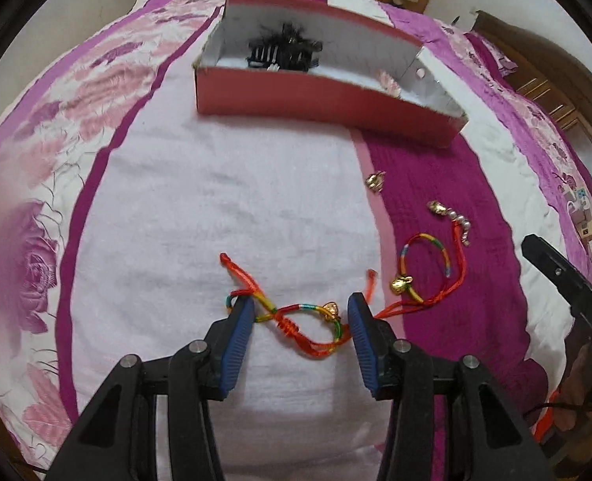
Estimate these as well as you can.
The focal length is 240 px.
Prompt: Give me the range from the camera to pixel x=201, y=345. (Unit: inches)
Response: About 3.0 in from the camera.

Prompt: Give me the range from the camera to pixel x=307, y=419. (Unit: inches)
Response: About 4.0 in from the camera.

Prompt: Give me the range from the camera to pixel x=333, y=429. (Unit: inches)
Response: About 3.9 in from the camera.

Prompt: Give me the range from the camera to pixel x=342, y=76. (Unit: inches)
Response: About 9.7 in from the camera.

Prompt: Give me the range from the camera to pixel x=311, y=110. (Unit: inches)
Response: About 7.1 in from the camera.

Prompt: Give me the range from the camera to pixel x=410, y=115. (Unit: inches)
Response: About 7.2 in from the camera.

